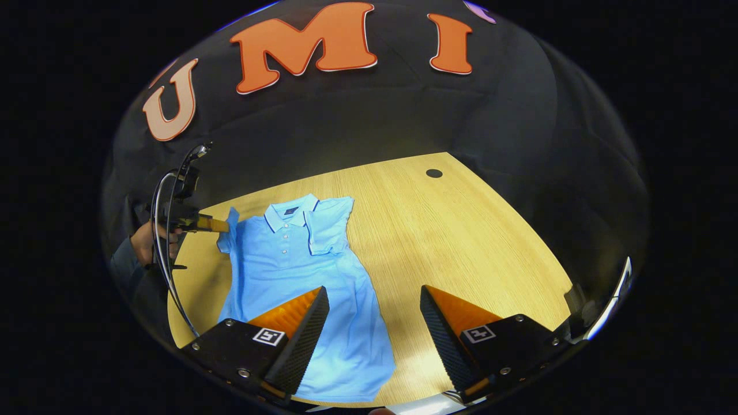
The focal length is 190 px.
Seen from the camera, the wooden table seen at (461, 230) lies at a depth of 352 millimetres.
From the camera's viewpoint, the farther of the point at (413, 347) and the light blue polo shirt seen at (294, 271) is the light blue polo shirt seen at (294, 271).
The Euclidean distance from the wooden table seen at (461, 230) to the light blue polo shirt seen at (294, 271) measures 351 millimetres.
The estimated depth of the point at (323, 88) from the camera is 345 millimetres.
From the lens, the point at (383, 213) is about 427 millimetres away.
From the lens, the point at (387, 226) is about 393 millimetres away.
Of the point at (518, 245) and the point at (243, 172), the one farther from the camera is the point at (243, 172).
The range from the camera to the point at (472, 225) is 358 millimetres.
